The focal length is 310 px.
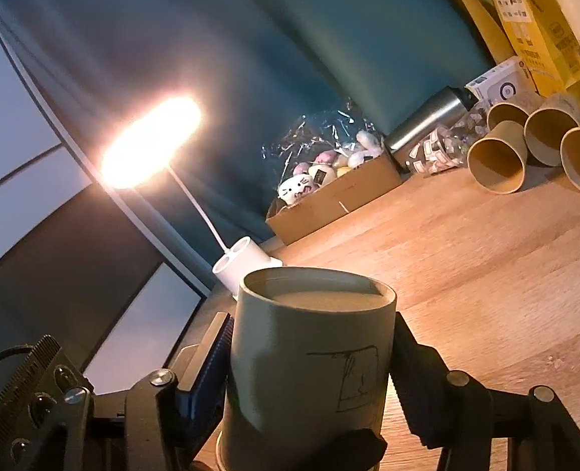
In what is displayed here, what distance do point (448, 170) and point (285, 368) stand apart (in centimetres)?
42.7

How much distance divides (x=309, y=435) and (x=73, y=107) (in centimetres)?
78.4

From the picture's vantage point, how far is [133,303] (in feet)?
1.802

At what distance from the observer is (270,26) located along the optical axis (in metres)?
0.484

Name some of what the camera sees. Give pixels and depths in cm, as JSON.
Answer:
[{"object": "wooden table", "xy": [539, 310], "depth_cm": 16.8}, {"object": "grey-green paper cup", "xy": [313, 360], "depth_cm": 7.6}]

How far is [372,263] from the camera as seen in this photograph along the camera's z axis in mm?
375

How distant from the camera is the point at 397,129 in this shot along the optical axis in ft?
1.588

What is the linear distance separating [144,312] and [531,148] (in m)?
0.683

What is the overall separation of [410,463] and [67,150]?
0.797m

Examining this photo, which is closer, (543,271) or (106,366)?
(543,271)

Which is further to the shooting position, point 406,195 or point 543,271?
point 406,195

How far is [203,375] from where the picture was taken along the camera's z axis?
8.2cm

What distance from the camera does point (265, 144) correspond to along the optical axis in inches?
23.35

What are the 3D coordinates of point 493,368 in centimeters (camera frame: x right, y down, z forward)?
(14.0, 9.3, 16.6)

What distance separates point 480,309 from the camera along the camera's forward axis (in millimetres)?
212

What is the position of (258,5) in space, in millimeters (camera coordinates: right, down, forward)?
(-65, -424, 456)

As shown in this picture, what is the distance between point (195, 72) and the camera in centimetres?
52.1

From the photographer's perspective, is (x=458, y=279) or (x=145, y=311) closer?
(x=458, y=279)
